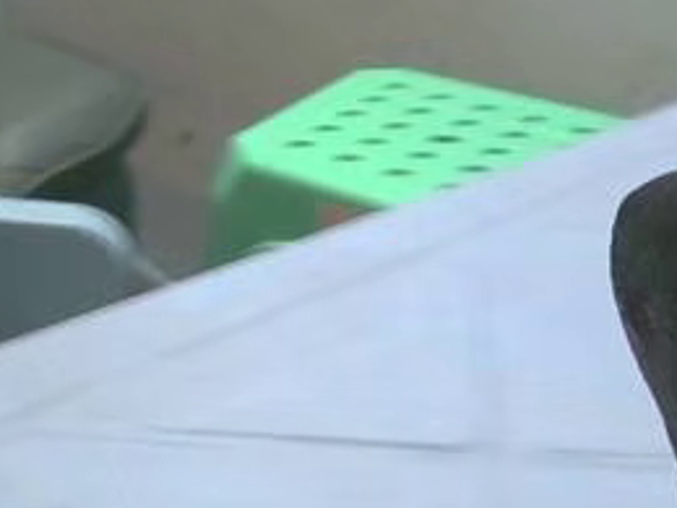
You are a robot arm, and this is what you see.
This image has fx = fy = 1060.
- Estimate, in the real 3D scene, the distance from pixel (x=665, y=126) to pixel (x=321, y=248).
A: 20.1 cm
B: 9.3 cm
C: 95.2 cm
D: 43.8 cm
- A
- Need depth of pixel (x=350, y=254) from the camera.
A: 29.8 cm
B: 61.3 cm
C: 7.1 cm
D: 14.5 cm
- A
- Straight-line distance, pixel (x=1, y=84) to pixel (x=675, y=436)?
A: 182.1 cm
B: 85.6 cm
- B
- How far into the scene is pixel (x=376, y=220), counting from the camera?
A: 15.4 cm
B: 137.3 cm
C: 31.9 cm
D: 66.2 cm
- C
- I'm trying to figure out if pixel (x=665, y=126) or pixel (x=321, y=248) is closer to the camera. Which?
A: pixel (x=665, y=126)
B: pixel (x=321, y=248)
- B
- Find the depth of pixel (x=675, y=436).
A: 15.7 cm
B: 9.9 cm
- B
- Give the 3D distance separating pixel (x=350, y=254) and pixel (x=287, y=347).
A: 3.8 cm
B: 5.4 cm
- B
